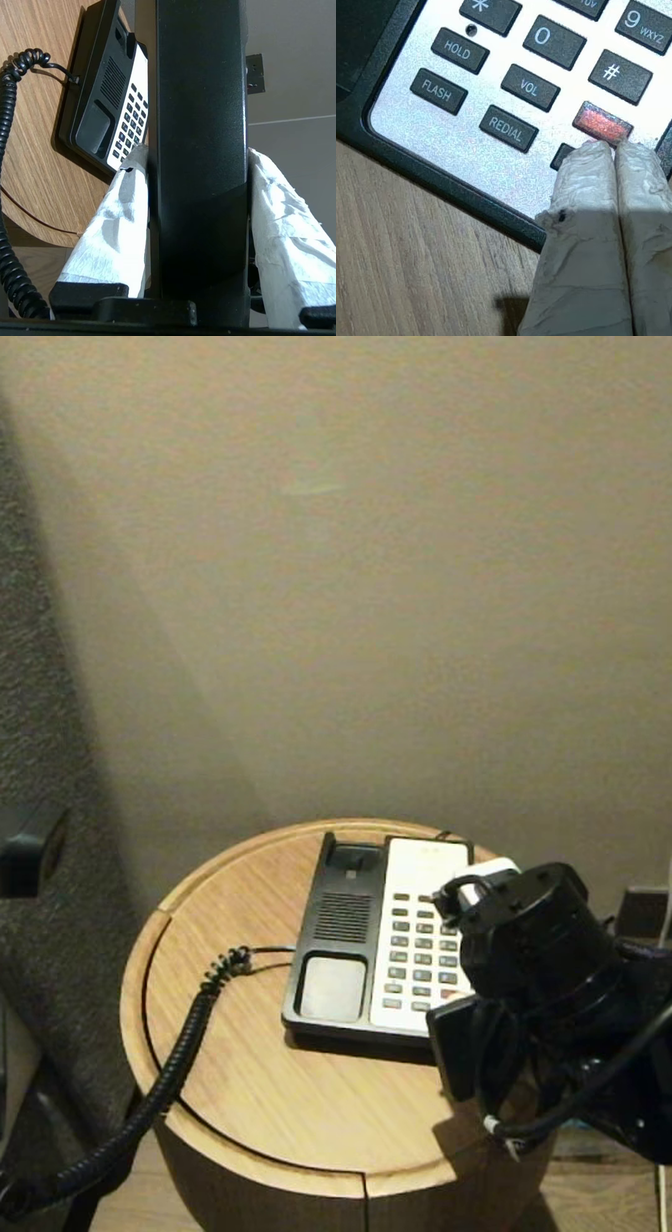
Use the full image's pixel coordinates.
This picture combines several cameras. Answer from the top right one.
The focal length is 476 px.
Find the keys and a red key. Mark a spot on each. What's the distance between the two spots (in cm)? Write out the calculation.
Keys: at (570, 31), depth ≈ 12.7 cm
Red key: at (603, 122), depth ≈ 12.7 cm
Gap across the image ≈ 2.6 cm
Depth gap = 12.7 − 12.7 = 0.0 cm
Distance = √(gap across the image² + depth gap²) = √(2.6² + 0.0²) = 2.6 cm
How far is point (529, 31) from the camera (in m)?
0.128
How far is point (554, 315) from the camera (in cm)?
7.7
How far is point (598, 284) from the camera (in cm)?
8.0
